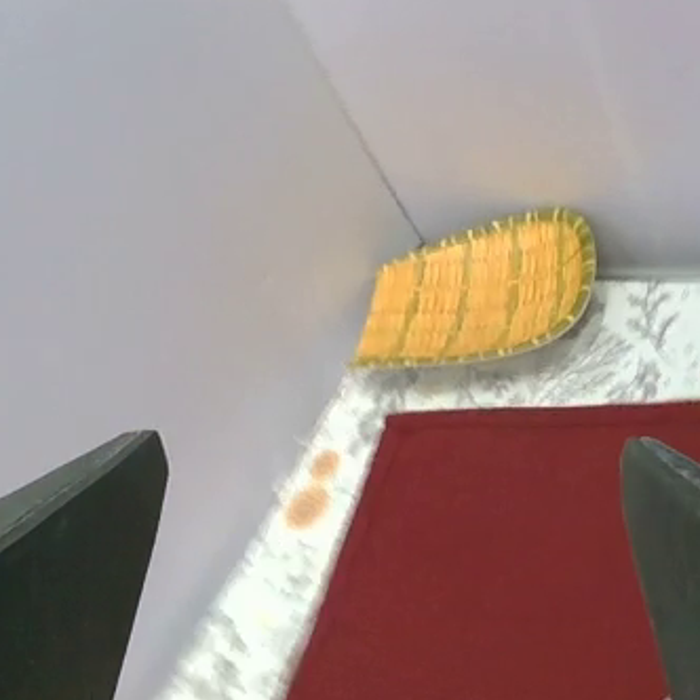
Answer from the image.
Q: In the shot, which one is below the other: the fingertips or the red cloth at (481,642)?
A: the red cloth at (481,642)
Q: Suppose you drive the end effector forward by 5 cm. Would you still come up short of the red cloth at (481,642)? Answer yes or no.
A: yes
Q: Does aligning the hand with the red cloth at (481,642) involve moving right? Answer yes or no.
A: yes
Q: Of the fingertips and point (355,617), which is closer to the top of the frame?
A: the fingertips
